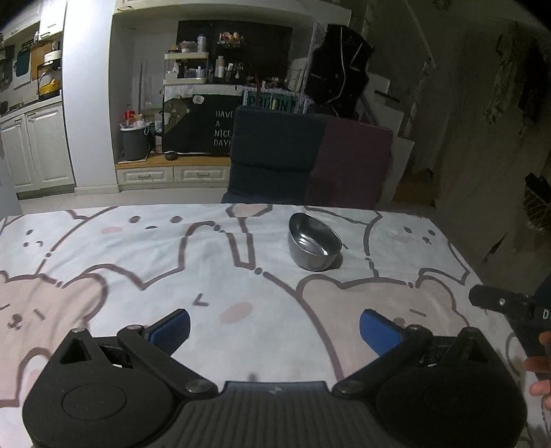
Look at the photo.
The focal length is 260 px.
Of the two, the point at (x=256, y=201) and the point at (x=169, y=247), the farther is the point at (x=256, y=201).
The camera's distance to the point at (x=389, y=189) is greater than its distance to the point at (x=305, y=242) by 1.91 m.
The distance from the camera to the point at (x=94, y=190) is 1.79 m.
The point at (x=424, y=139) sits 2.43 m from the camera.
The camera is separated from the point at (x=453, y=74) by 1.84 m.
